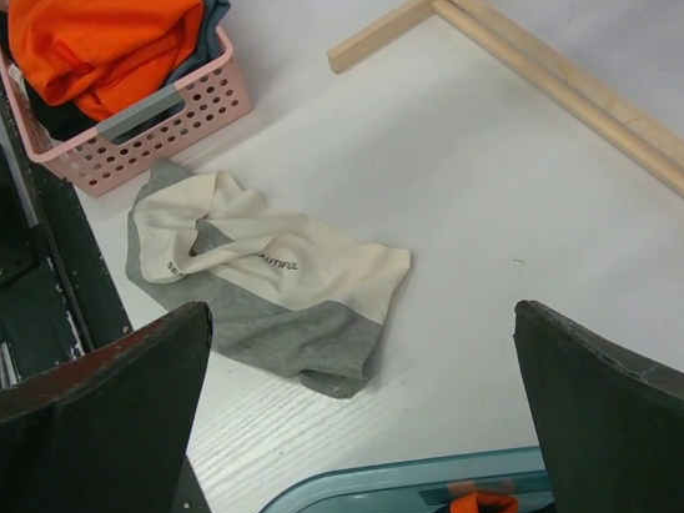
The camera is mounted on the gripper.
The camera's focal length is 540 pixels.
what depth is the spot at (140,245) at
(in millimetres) Its depth is about 497 millimetres.
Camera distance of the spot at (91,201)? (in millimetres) Depth: 567 millimetres.
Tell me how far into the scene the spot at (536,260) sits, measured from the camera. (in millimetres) It's roughly 439 millimetres from the lens.
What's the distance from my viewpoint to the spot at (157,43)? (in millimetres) Estimated at 525 millimetres.
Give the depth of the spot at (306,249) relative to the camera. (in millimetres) Maybe 482 millimetres.
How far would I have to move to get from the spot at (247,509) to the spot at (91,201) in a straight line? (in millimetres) It comes to 350 millimetres.
